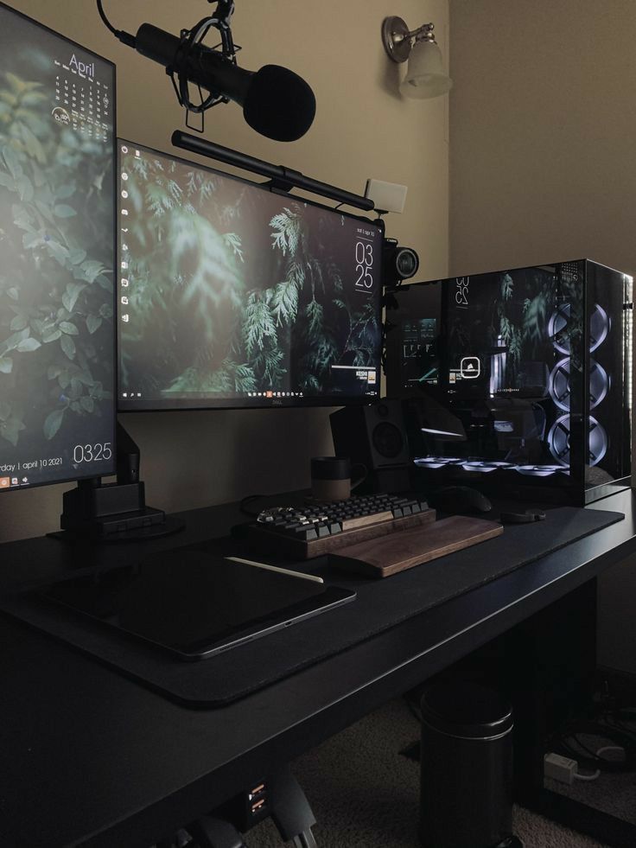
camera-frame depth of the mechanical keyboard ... 45.3 in.
